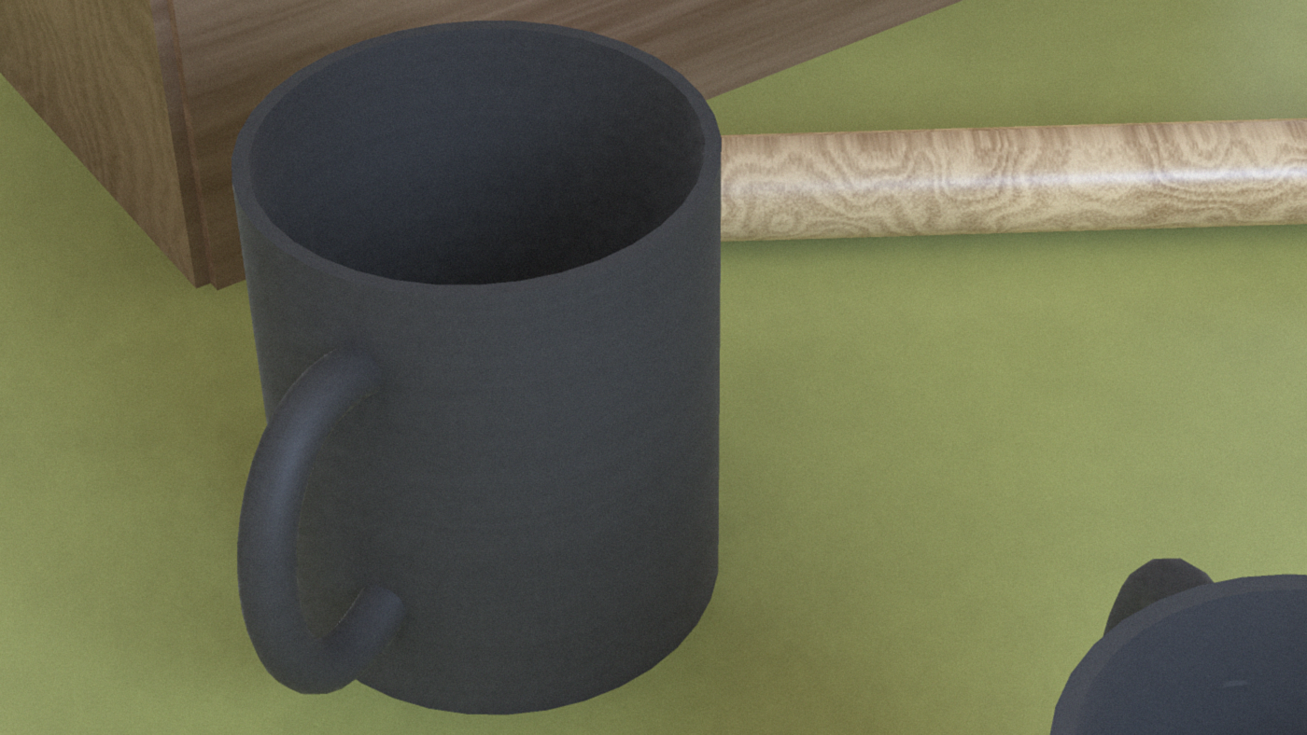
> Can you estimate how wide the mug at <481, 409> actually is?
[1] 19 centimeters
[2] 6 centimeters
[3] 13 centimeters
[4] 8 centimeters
[4]
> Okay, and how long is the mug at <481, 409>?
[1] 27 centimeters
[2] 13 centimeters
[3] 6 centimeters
[2]
